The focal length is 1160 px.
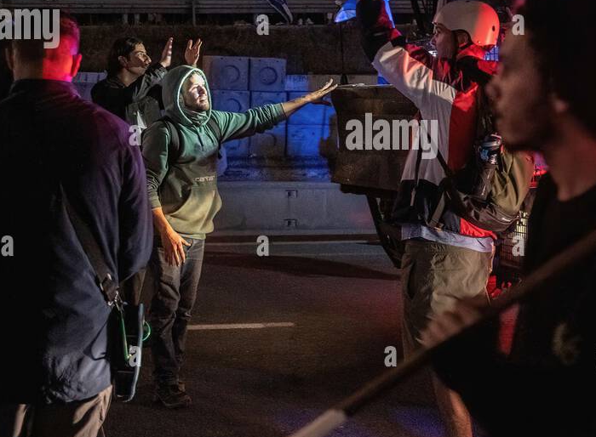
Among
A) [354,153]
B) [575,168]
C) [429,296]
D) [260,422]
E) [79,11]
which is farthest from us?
[79,11]

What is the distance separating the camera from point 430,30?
7807 millimetres

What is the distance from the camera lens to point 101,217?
11.7 feet

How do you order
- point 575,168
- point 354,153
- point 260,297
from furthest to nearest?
point 260,297 > point 354,153 > point 575,168

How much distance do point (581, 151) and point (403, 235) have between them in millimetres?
2781

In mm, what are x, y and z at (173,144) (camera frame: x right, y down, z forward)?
(-644, -387, 6100)

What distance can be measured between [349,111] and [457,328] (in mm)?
5228

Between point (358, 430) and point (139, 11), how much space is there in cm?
1730

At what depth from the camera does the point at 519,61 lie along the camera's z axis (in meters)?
2.26

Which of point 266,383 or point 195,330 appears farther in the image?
point 195,330

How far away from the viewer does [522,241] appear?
6.04 meters

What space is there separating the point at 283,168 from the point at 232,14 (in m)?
8.08

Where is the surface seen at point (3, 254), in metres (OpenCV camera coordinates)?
(-0.85, 0.10, 3.48)

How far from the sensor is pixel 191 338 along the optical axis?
312 inches

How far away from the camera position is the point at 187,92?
237 inches

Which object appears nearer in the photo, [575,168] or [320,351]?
[575,168]

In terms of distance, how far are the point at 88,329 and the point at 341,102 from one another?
13.2 feet

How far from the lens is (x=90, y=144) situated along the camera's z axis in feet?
11.6

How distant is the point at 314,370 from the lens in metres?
7.09

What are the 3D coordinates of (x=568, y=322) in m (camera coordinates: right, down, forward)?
(0.49, 0.19, 2.11)

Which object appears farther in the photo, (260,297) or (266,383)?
(260,297)

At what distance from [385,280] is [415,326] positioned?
5.16 m

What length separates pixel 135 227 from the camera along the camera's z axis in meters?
3.69
